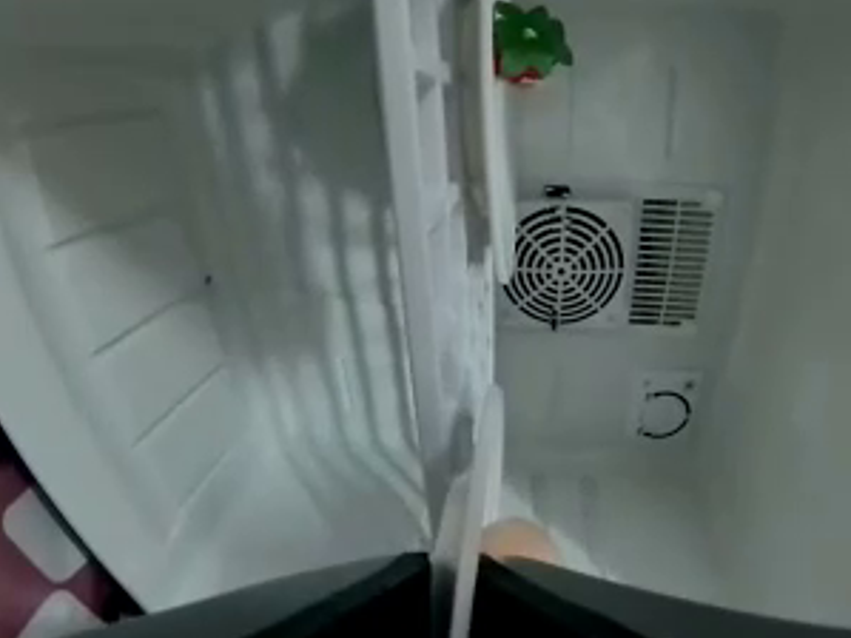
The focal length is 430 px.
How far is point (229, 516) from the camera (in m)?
0.309
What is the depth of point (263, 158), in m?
0.272
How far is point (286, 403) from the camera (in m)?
0.375
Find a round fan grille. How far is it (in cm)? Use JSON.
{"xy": [570, 257], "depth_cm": 26.0}
